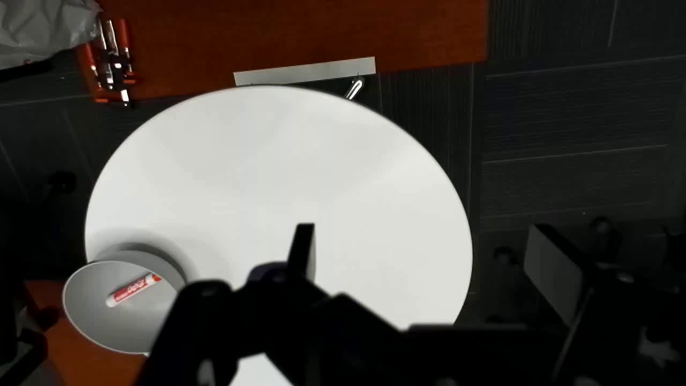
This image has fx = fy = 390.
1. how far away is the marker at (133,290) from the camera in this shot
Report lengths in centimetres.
60.3 centimetres
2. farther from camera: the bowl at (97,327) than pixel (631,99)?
No
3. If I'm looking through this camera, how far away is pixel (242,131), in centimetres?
53.0 centimetres
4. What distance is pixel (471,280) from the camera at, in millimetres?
1787 millimetres
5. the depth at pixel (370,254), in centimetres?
64.0 centimetres
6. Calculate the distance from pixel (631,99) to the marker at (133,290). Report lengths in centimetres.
168.6 centimetres
